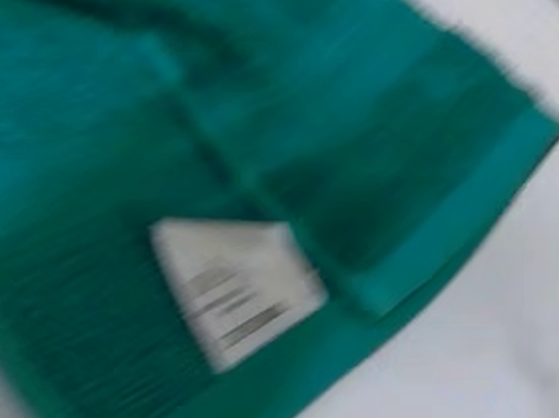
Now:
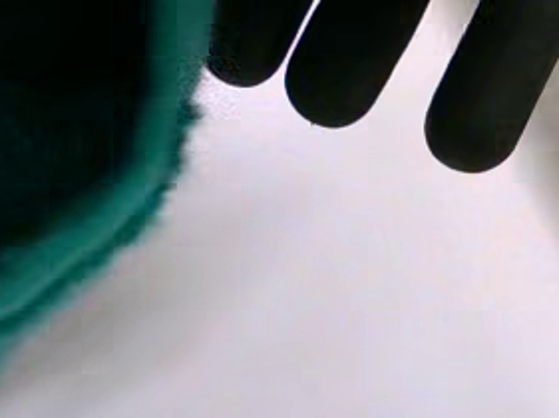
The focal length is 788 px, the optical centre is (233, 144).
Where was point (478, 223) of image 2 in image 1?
[528, 43]
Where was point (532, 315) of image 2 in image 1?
out of view
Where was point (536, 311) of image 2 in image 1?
out of view
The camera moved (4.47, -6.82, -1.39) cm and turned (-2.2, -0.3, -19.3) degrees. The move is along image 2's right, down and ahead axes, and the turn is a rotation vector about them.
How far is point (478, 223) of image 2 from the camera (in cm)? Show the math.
In image 1: (528, 43)
Lens distortion: small
Corrected for the turn = (528, 43) rotated by (2.2, 0.3, 19.3) degrees = (556, 117)
Disparity in y = 117 - 223 = -106 px
Pixels from centre = 117 - 144 = -27 px
Depth = (focal length * move down - pixels from centre * move ahead) / disparity = (788 * (-6.82) - (-27) * (-1.39)) / (-106) = (-5374.16 - 37.53) / (-106) = -5411.69 / (-106) = 51.1 cm
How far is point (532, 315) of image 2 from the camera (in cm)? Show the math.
In image 1: out of view, so can't triangulate
Depth by eye: about 50.7 cm
